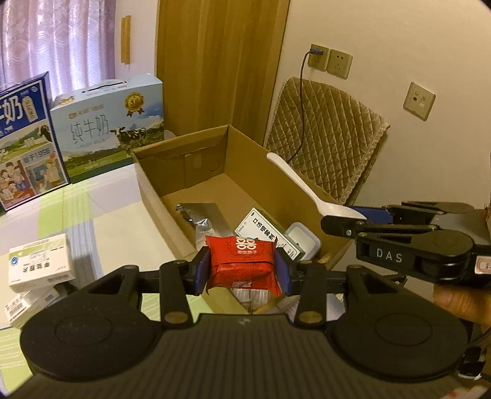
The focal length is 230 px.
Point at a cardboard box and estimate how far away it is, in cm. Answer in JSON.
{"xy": [217, 165], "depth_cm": 52.2}
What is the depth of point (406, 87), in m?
0.48
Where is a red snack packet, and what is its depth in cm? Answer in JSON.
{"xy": [241, 262], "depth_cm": 13.7}
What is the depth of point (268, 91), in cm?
88.1
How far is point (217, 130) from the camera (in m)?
0.46
